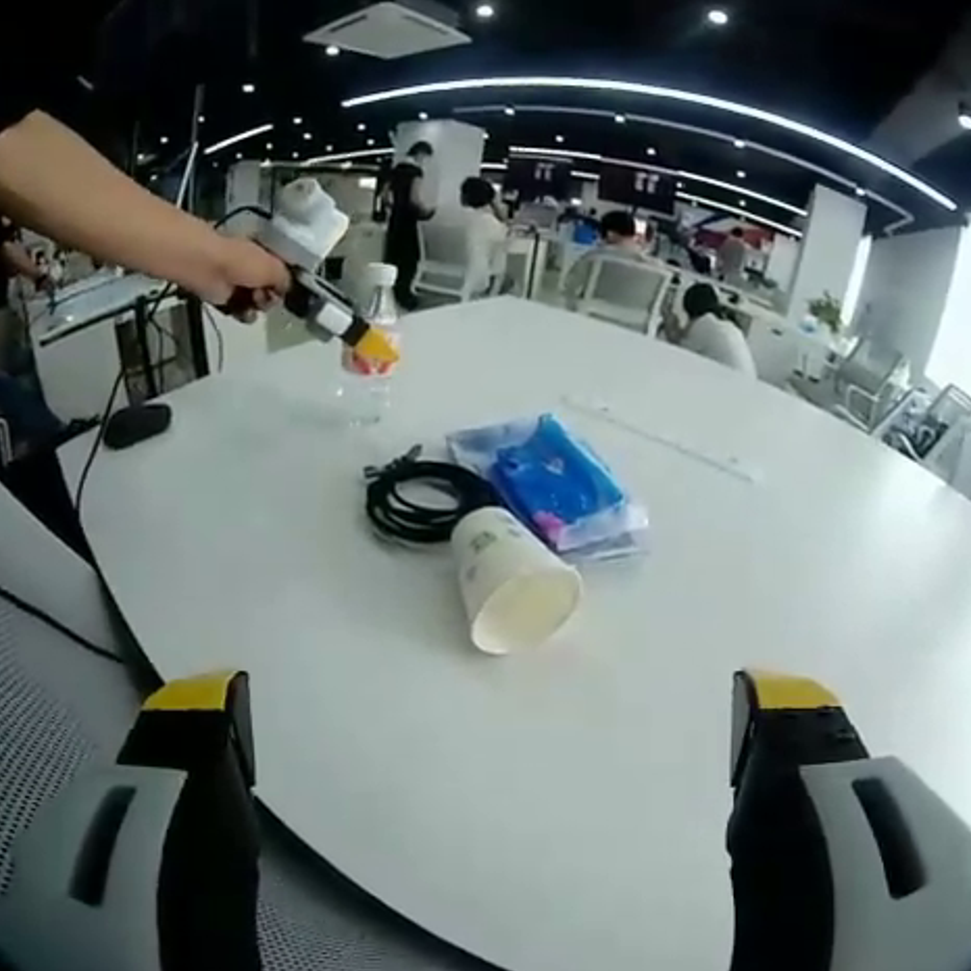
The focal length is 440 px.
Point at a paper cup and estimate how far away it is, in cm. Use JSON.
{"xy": [517, 588], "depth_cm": 24.9}
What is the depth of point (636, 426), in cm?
57.8
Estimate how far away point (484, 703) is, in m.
0.241
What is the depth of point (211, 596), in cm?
26.8
